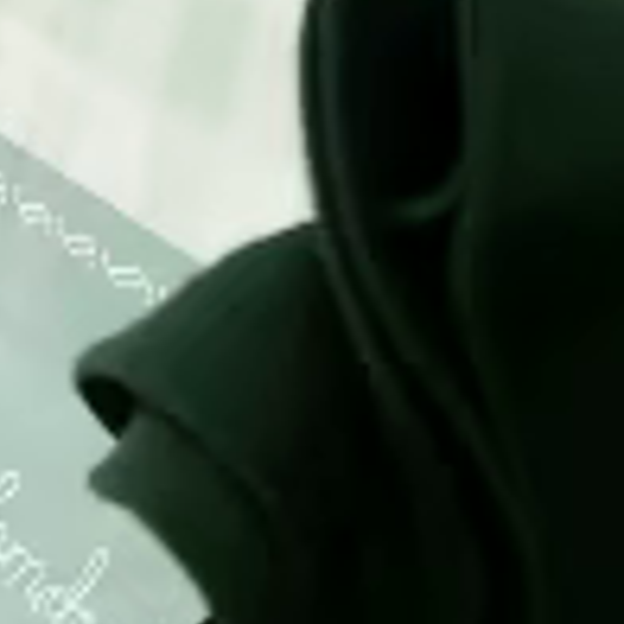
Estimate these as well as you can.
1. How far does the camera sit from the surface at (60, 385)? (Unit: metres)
The camera is 0.525 metres from the surface at (60, 385).
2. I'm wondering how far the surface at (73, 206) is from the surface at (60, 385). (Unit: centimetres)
That's roughly 6.5 centimetres.
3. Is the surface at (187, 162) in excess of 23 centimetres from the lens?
yes
